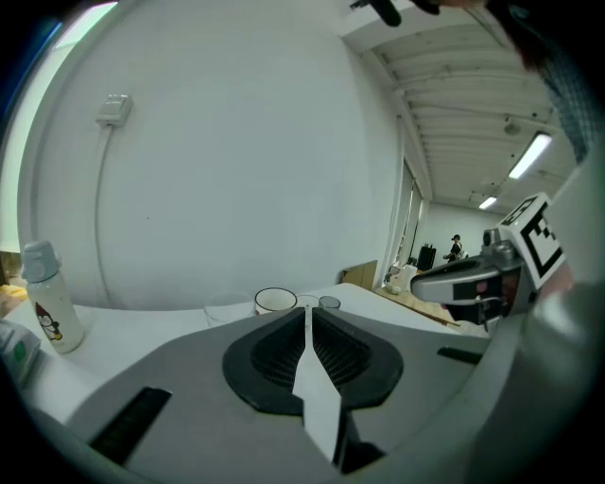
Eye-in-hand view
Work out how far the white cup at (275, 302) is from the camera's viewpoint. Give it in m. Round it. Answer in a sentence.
The depth is 0.26 meters.
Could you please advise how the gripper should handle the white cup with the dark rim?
Please grip it gently by its sides and keep it upright, in case there is something inside.
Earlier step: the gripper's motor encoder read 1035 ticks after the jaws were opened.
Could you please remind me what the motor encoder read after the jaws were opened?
The motor encoder read 1035 ticks.
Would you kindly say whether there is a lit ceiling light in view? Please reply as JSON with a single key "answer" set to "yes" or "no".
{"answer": "yes"}
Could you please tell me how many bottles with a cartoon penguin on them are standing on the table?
There is one bottle with a cartoon penguin on it.
